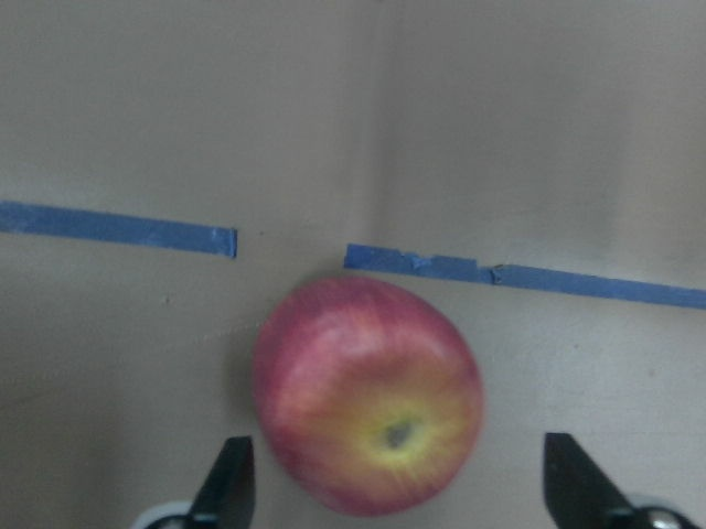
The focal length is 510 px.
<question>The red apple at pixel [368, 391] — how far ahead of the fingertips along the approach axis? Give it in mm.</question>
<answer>11</answer>
